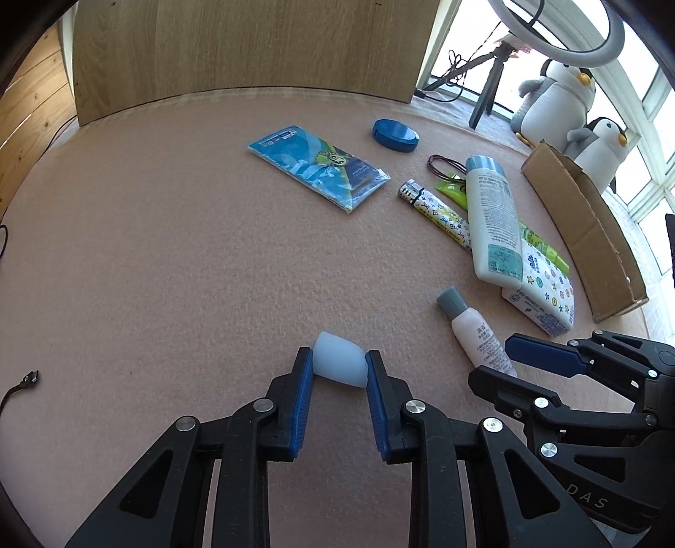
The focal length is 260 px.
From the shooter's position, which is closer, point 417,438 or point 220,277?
point 417,438

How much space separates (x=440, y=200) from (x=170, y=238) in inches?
7.90

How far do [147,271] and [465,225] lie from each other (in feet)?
0.742

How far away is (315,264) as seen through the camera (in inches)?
6.00

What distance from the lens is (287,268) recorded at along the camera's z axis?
0.484ft

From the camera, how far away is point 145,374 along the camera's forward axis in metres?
0.104

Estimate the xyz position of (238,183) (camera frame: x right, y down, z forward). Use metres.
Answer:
(-0.075, -0.077, 0.171)

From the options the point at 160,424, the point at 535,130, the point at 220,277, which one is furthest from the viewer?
the point at 535,130

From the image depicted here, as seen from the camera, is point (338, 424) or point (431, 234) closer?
point (338, 424)

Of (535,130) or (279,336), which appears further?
(535,130)

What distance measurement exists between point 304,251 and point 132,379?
12.7 centimetres

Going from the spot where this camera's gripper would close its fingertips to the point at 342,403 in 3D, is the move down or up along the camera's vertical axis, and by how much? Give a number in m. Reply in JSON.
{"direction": "down", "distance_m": 0.022}

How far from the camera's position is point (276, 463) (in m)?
0.100

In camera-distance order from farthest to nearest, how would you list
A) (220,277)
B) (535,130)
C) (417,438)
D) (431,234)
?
(535,130) > (431,234) > (220,277) > (417,438)

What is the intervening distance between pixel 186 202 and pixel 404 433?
0.188 meters

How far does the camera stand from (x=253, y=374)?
0.118m

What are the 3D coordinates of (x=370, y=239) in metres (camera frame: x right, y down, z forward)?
(0.020, -0.032, 0.169)

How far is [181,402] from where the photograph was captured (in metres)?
0.103

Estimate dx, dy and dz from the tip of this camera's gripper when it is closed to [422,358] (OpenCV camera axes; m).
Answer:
(0.047, 0.005, 0.008)

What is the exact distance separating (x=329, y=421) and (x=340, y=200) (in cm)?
13.8

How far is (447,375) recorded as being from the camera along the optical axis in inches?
5.35

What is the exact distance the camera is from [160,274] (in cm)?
13.0

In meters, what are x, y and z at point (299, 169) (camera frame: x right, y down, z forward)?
(-0.030, -0.089, 0.180)

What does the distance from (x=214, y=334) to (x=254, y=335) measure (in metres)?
0.022

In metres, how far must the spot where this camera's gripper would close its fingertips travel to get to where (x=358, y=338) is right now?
0.014

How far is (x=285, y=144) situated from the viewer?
0.630 ft

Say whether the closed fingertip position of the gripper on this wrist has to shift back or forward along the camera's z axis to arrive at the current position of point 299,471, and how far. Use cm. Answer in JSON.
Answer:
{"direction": "back", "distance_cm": 3.0}
